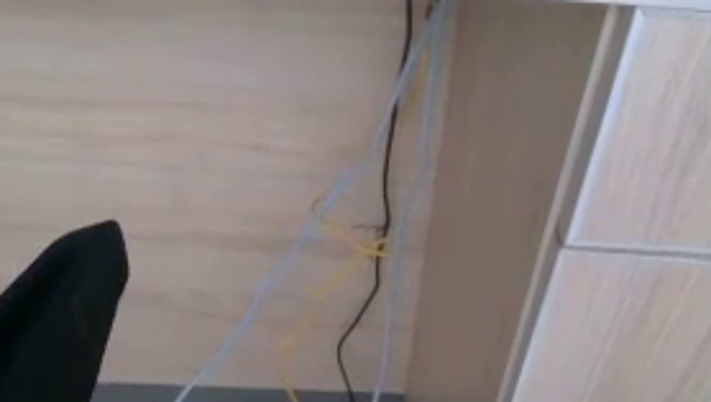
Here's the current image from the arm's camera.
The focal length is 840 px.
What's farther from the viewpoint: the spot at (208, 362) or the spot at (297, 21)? The spot at (208, 362).
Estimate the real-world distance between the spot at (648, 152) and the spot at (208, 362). 38.2 in.
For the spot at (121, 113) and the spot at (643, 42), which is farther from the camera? The spot at (121, 113).
